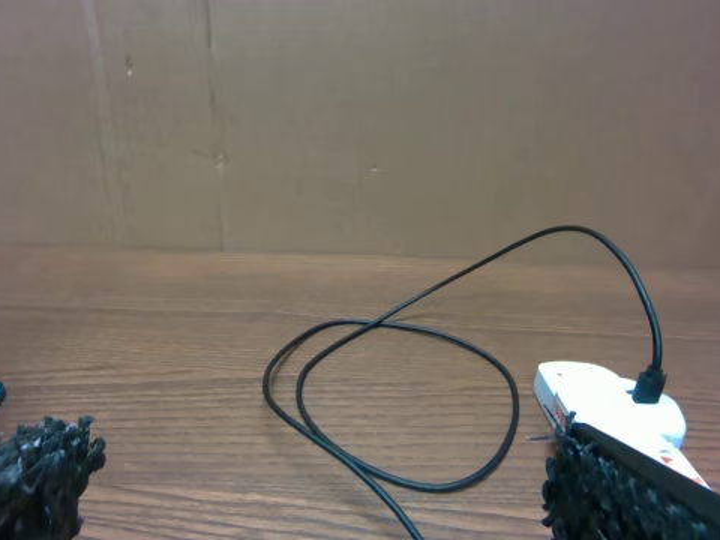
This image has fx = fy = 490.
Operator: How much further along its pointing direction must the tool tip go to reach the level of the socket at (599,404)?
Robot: ~16.0 centimeters
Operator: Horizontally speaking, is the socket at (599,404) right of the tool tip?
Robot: yep
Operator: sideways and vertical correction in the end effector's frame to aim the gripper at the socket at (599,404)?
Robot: right: 16.5 centimeters, down: 12.4 centimeters
